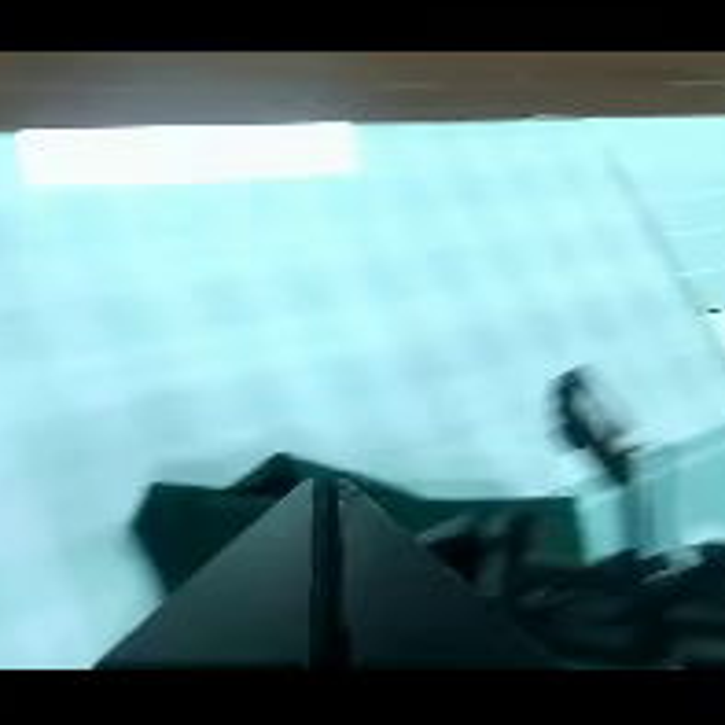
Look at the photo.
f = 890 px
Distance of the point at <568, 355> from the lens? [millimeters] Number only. 803
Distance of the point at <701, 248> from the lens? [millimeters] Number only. 980
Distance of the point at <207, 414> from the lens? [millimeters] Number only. 599
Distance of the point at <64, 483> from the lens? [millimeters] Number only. 531
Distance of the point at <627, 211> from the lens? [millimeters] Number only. 941
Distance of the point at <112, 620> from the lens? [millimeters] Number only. 511
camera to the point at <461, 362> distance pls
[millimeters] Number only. 736
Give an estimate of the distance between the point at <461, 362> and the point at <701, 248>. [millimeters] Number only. 399
